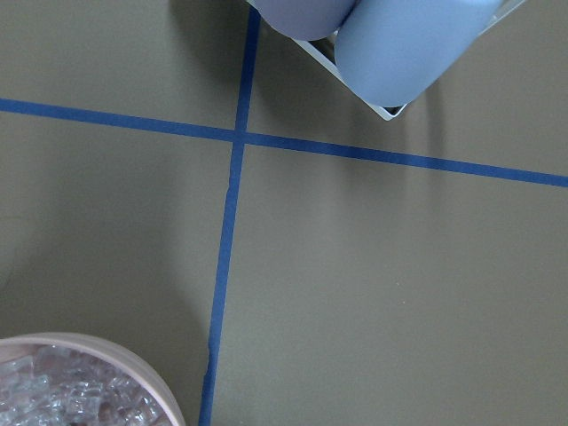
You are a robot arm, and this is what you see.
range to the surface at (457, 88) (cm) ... 37
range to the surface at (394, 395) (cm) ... 37
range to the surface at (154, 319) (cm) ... 35
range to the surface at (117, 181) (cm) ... 34
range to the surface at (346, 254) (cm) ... 37
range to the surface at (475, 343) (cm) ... 38
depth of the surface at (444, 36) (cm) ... 22
